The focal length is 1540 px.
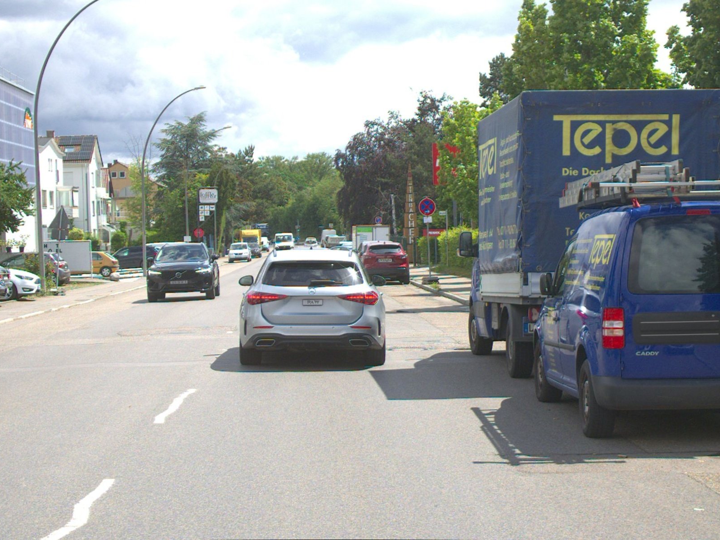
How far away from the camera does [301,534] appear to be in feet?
26.9

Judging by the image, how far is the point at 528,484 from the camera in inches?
389

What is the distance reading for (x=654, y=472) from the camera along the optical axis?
10425 mm

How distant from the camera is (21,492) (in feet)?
31.0

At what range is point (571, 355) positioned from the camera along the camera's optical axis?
13.2 m

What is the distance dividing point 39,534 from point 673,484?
159 inches

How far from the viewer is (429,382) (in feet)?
56.2

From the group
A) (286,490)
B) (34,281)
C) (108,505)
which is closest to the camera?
(108,505)

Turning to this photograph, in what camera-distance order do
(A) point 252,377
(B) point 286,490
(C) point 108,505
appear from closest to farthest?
1. (C) point 108,505
2. (B) point 286,490
3. (A) point 252,377

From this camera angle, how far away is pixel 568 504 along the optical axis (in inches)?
360

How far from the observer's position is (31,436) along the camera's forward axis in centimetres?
1253

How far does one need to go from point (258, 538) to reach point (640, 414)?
453cm

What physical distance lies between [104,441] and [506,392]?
5085mm

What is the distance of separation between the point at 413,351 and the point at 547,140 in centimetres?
654

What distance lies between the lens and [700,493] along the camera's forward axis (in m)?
9.45

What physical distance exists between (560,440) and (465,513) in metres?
3.29

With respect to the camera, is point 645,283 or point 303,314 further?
point 303,314

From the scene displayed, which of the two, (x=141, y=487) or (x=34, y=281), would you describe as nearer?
(x=141, y=487)

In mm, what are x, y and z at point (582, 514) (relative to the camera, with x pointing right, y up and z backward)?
(1256, -1376, -8760)

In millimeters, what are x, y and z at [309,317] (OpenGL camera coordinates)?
(-589, -550, -17891)

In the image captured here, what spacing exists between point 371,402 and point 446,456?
3.71 m

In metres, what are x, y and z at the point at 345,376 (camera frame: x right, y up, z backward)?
(-0.16, -1.22, -17.75)

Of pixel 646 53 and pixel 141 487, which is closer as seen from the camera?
pixel 141 487
